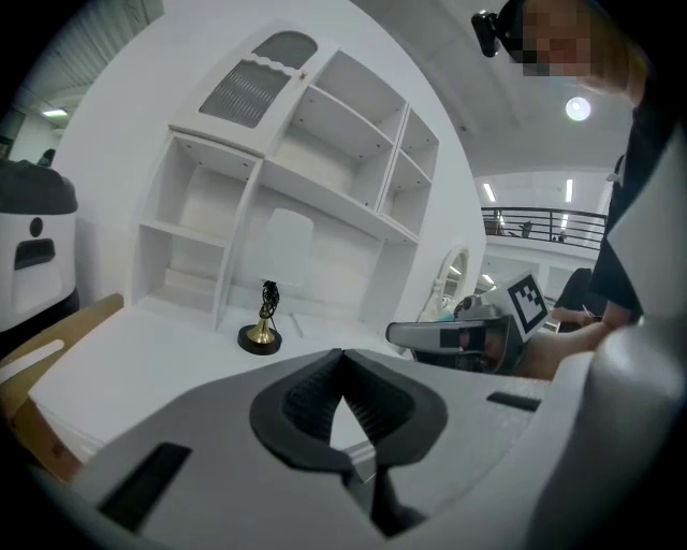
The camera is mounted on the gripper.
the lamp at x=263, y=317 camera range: 42 centimetres
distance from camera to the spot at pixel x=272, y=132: 33 centimetres
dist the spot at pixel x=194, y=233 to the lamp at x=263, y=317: 29 centimetres
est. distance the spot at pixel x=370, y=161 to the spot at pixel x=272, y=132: 47 centimetres
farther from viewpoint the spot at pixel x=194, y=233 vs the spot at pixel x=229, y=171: the spot at pixel x=229, y=171
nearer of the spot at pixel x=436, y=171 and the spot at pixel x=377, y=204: the spot at pixel x=377, y=204
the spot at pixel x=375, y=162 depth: 62 centimetres
